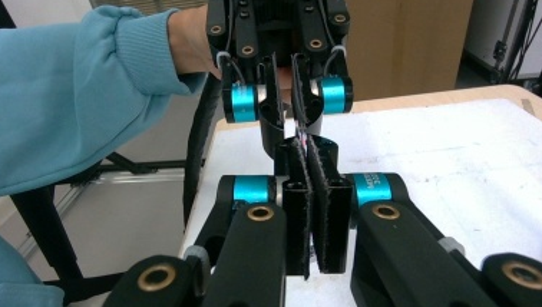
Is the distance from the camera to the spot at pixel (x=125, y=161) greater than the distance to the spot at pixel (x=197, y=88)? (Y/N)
Y.
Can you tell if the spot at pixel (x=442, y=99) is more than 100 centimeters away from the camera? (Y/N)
N.
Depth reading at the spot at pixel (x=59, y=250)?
About 65.6 centimeters.
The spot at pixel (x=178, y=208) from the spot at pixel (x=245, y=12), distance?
About 156.4 centimeters.
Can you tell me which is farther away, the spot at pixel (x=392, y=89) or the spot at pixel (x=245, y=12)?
The spot at pixel (x=392, y=89).
